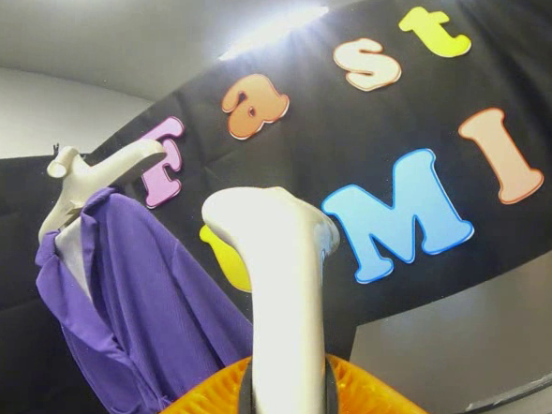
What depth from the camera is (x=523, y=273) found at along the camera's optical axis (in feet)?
1.30

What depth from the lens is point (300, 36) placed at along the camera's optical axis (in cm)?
93.9

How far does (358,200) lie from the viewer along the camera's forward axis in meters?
0.82

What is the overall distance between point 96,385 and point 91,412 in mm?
556

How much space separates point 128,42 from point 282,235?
293.7 cm

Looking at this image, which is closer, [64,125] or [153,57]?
[64,125]

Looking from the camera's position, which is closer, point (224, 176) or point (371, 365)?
point (371, 365)

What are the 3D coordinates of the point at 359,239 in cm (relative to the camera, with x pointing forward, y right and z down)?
(81.5, 22.8, 10.0)

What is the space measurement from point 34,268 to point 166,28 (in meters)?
2.46

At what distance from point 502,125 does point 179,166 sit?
1.04m

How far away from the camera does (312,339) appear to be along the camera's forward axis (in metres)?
0.12

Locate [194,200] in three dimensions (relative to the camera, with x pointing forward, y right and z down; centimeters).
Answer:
(102.3, -27.8, -2.6)

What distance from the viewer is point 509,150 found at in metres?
0.64

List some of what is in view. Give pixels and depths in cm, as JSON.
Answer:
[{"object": "purple shirt", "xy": [145, 317], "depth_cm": 35.3}, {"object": "upright garment steamer", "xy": [285, 326], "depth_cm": 11.8}]

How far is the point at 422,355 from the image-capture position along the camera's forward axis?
0.35 m

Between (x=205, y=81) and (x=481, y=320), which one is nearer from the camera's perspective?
(x=481, y=320)

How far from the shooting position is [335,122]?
869 mm

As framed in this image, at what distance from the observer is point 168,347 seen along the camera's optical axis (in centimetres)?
34.0
